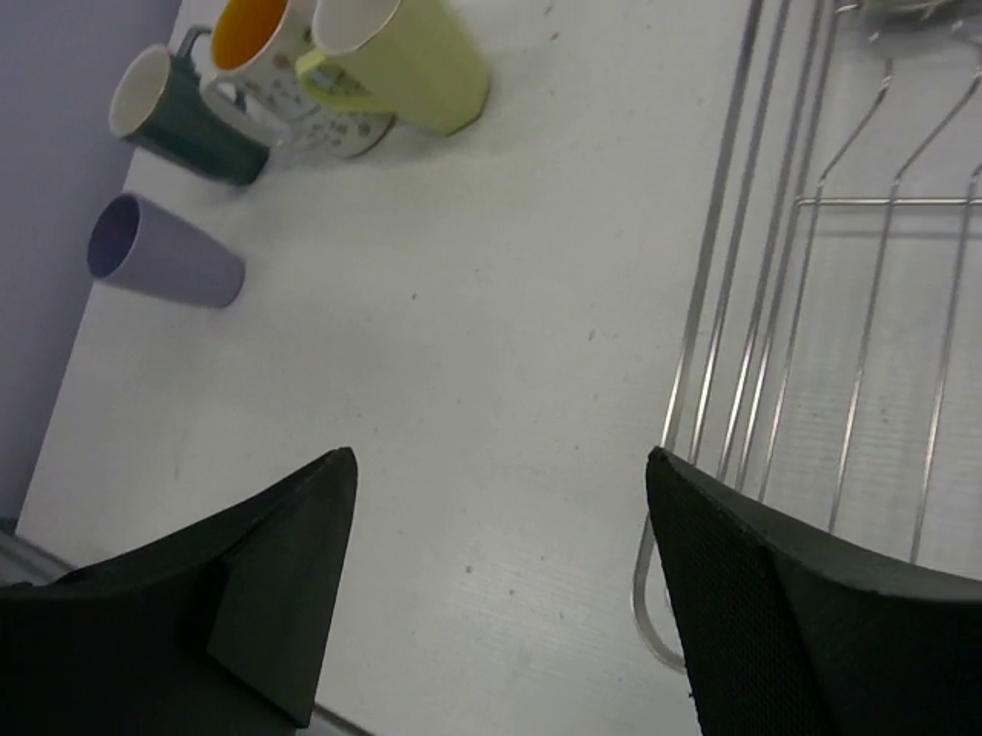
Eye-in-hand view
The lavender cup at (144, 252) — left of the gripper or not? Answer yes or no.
yes
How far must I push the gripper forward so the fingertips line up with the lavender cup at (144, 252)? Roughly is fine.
0.29 m
